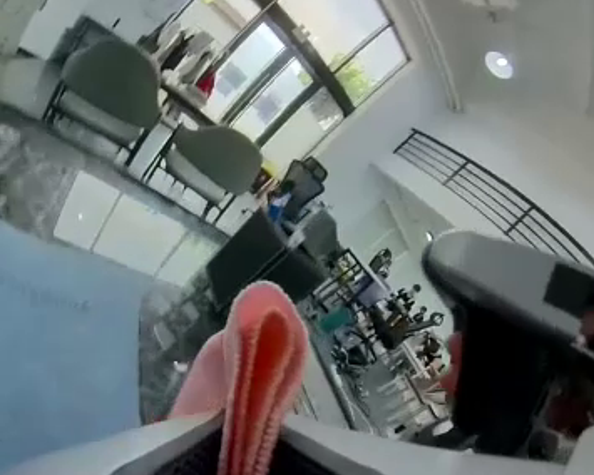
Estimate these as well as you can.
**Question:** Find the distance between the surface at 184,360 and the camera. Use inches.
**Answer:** 8.1 in.

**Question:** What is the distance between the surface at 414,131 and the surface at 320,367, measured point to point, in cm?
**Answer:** 675.4 cm.

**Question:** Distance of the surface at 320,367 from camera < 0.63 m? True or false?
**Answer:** True.

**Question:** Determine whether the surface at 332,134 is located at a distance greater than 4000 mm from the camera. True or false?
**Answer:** True.

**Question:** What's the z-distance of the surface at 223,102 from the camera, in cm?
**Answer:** 433.2 cm.

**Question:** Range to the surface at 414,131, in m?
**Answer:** 5.921 m.

